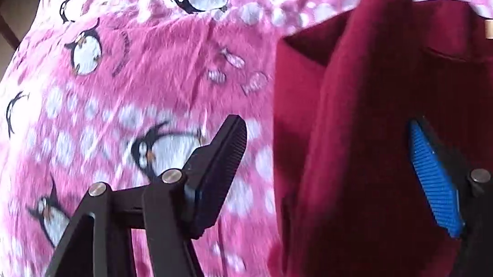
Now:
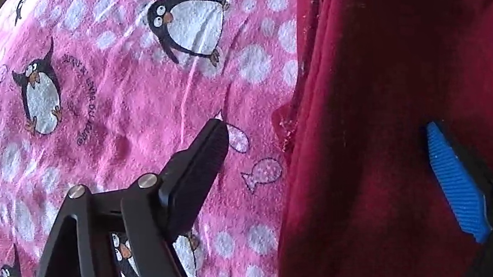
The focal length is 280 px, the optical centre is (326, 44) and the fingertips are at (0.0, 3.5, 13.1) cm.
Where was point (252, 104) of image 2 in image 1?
[242, 234]
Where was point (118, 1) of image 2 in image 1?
[101, 138]
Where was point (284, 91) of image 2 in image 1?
[267, 219]
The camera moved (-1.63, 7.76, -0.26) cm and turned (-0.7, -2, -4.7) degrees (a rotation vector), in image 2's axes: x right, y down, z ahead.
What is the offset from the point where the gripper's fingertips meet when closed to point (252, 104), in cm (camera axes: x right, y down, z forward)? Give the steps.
Same point in image 1: (242, 234)
Lens distortion: too large to triangulate
Depth ≈ 14.1 cm
Right of the camera ≈ -3.9 cm
Down from the camera ≈ 3.1 cm
Offset = (right, down, depth) − fingertips = (-3.9, 3.1, 14.1) − (0.0, 3.5, 13.1) = (-3.9, -0.4, 1.0) cm
Between the fingers? maybe
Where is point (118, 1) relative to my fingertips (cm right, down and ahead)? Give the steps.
Same point in image 1: (101, 138)
Lens distortion: too large to triangulate
Depth ≈ 14.4 cm
Right of the camera ≈ -13.5 cm
Down from the camera ≈ -2.9 cm
Offset = (right, down, depth) − fingertips = (-13.5, -2.9, 14.4) − (0.0, 3.5, 13.1) = (-13.5, -6.4, 1.3) cm
Between the fingers? no
